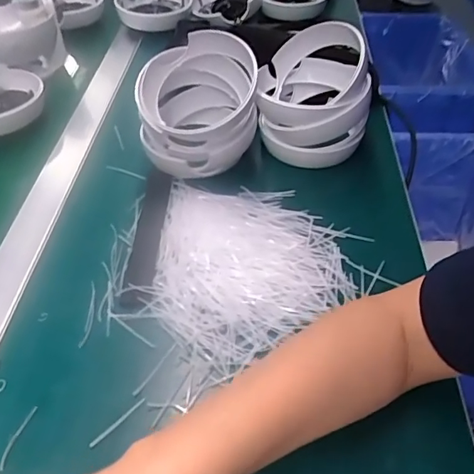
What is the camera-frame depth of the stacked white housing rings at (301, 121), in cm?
54.1
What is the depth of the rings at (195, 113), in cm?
52.4
